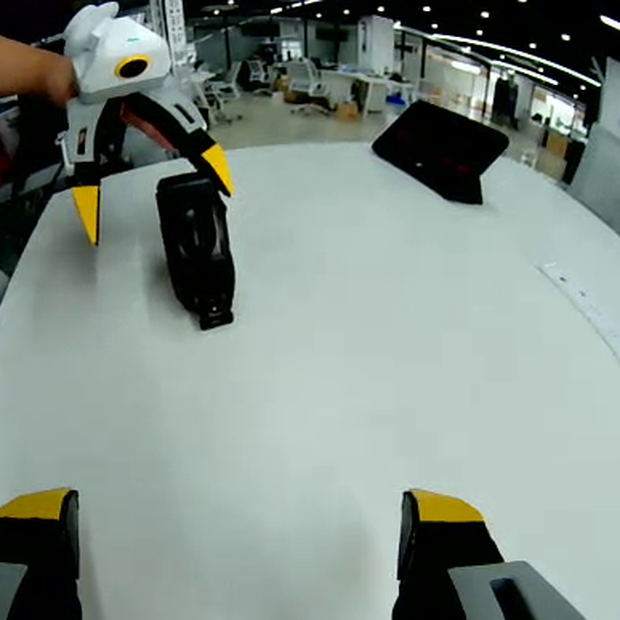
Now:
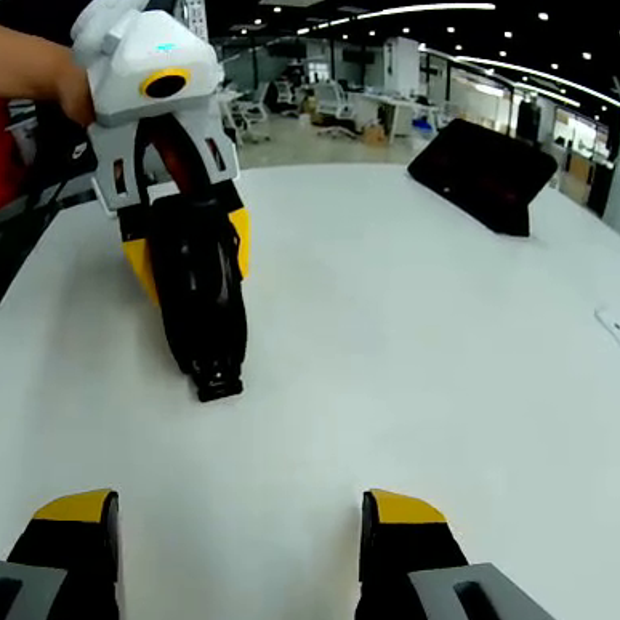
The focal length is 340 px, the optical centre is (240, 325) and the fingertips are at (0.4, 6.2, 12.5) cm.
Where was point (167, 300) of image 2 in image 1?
[176, 255]
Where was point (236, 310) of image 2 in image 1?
[228, 260]
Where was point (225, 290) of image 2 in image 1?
[218, 246]
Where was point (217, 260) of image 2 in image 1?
[211, 221]
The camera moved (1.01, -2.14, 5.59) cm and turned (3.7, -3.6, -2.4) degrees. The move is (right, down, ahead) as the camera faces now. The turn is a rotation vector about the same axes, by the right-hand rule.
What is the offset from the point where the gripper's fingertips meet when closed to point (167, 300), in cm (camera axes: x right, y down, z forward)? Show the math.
Match in image 1: (176, 255)
Lens distortion: small
Without the rotation = (176, 255) rotated by (-3.7, 3.6, 2.4) degrees = (201, 276)
Parallax in x = 201 - 167 = 34 px
Pixels from centre = 201 - 240 = -39 px
Depth = (focal length * move right - pixels from centre * move ahead) / parallax = (340 * 1.01 - (-39) * 5.59) / 34 = (343.4 - (-218.01)) / 34 = 561.41 / 34 = 16.5 cm
Right of the camera = (x - centre x) * depth / focal length = (167 - 240) * 16.5 / 340 = -3.5 cm
Down from the camera = (y - centre y) * depth / focal length = (300 - 325) * 16.5 / 340 = -1.2 cm
From the fingertips = (right, down, depth) - fingertips = (-3.5, -1.2, 16.5) - (0.4, 6.2, 12.5) = (-3.9, -7.4, 4.0) cm
Between the fingers? no
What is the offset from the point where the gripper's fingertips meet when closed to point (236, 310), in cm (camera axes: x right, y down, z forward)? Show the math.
Match in image 1: (228, 260)
Lens distortion: small
Without the rotation = (228, 260) rotated by (-3.7, 3.6, 2.4) degrees = (252, 283)
Parallax in y = 283 - 310 = -27 px
Pixels from centre = 283 - 325 = -42 px
Depth = (focal length * move down - pixels from centre * move ahead) / parallax = (340 * (-2.14) - (-42) * 5.59) / (-27) = (-727.6 - (-234.78)) / (-27) = -492.82 / (-27) = 18.3 cm
Right of the camera = (x - centre x) * depth / focal length = (236 - 240) * 18.3 / 340 = -0.2 cm
Down from the camera = (y - centre y) * depth / focal length = (310 - 325) * 18.3 / 340 = -0.8 cm
From the fingertips = (right, down, depth) - fingertips = (-0.2, -0.8, 18.3) - (0.4, 6.2, 12.5) = (-0.6, -7.0, 5.8) cm
Between the fingers? no
